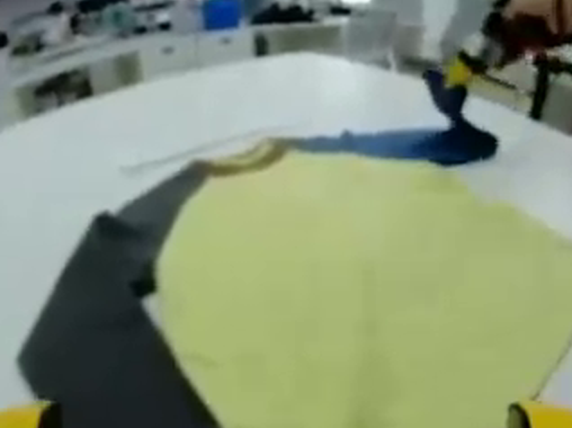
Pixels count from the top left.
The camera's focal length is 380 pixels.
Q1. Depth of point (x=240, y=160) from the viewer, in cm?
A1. Its depth is about 46.2 centimeters.

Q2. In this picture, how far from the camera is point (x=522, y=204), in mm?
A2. Roughly 378 millimeters from the viewpoint.

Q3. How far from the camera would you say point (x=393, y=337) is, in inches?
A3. The camera is 9.2 inches from point (x=393, y=337).

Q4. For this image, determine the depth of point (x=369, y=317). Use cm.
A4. Roughly 24.9 centimeters from the viewpoint.

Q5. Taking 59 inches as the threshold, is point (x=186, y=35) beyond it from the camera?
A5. Yes

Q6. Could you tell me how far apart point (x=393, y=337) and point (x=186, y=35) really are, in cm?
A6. Looks like 255.7 centimeters.

